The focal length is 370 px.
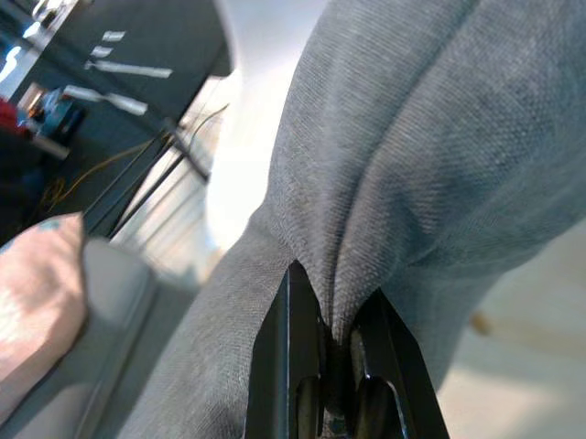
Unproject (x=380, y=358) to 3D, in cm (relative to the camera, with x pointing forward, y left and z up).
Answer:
(6.9, -1.6, -2.7)

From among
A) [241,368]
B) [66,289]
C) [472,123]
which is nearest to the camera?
[472,123]

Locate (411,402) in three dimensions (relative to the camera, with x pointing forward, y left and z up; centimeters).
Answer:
(6.3, -2.0, -3.2)

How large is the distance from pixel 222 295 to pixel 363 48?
0.090 m

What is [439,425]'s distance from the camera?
6.1cm

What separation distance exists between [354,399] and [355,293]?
0.065 feet

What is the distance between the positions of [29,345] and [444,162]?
0.806m

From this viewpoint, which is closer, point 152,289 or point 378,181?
point 378,181

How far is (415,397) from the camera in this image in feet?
0.210

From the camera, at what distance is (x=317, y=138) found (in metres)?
0.085

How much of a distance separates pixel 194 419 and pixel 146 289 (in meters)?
0.742

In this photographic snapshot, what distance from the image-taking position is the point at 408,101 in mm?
72

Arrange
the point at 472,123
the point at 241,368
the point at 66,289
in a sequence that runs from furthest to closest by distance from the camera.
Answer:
1. the point at 66,289
2. the point at 241,368
3. the point at 472,123

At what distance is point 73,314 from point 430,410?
0.813 m

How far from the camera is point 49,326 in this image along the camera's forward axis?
68.8 cm

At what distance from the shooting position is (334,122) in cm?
8.2

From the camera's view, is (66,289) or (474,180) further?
(66,289)

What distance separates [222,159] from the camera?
699 mm

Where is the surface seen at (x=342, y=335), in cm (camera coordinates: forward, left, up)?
(7.5, -1.0, -2.5)

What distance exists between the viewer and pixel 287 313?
7.4 cm

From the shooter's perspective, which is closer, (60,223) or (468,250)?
(468,250)

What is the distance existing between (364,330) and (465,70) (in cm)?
5.3

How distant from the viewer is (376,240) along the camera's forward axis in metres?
0.073
